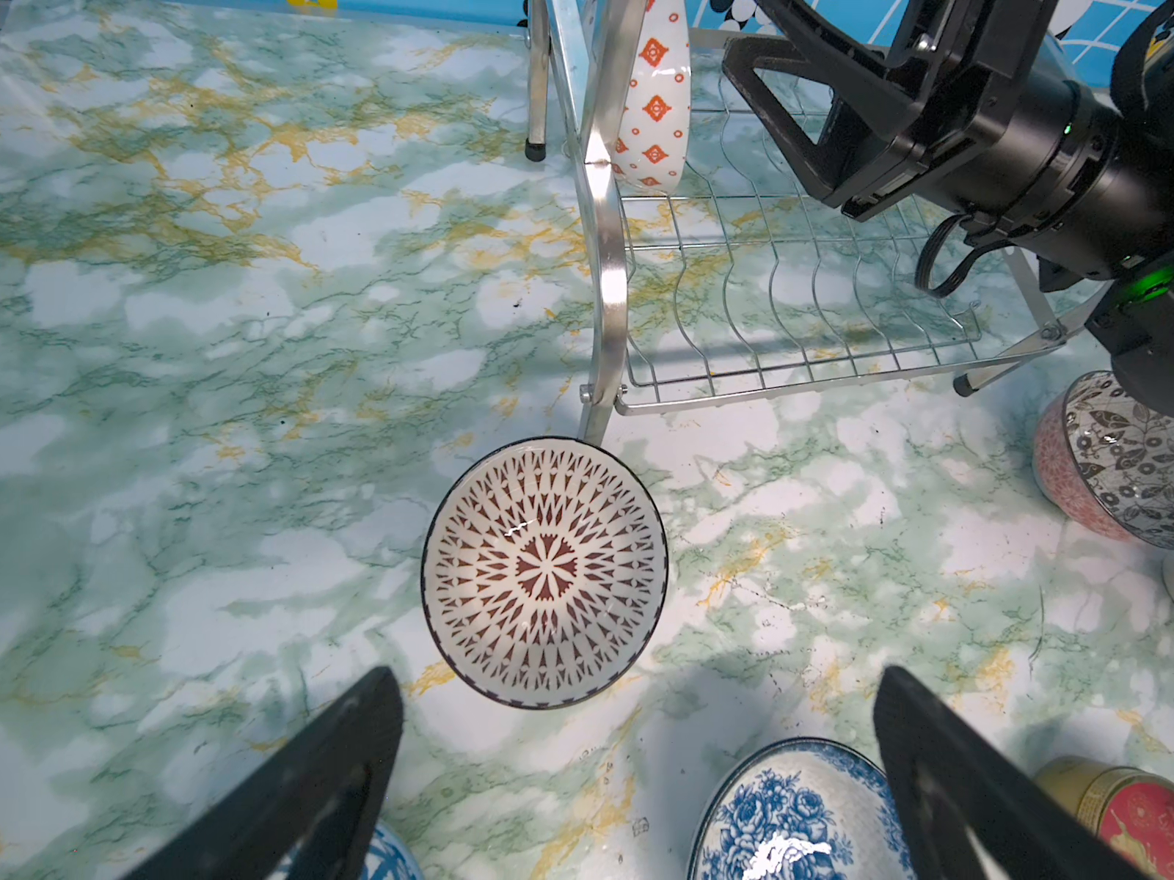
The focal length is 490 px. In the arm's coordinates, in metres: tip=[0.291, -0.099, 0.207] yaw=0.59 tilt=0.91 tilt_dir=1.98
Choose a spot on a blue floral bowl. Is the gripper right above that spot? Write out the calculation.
Blue floral bowl: at (798, 820)
Where the gripper would land: (554, 665)
Error right in the image: about 0.133 m
Error up in the image: about -0.071 m
Image right, in the arm's axes = (cos(yaw), sin(yaw)) = (cos(0.59), sin(0.59)) = (0.831, 0.556)
Image up, in the arm's axes = (-sin(yaw), cos(yaw)) = (-0.556, 0.831)
Move = error right * image right + error up * image up = 0.133 * (0.831, 0.556) + (-0.071) * (-0.556, 0.831) = (0.150, 0.015) m
Target = tip + move = (0.291, -0.099) + (0.150, 0.015) = (0.441, -0.084) m
Length of the move = sqrt(0.150^2 + 0.015^2) = 0.151 m
Lined up (within 0.02 m)? 0.151 >= 0.02, so no
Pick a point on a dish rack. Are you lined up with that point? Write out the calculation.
Dish rack: at (754, 295)
Where the gripper would land: (554, 665)
Error right in the image: about 0.144 m
Error up in the image: about 0.245 m
Image right, in the arm's axes = (cos(yaw), sin(yaw)) = (cos(0.59), sin(0.59)) = (0.831, 0.556)
Image up, in the arm's axes = (-sin(yaw), cos(yaw)) = (-0.556, 0.831)
Move = error right * image right + error up * image up = 0.144 * (0.831, 0.556) + 0.245 * (-0.556, 0.831) = (-0.017, 0.284) m
Target = tip + move = (0.291, -0.099) + (-0.017, 0.284) = (0.274, 0.185) m
Length of the move = sqrt((-0.017)^2 + 0.284^2) = 0.285 m
Lined up (within 0.02 m)? 0.285 >= 0.02, so no
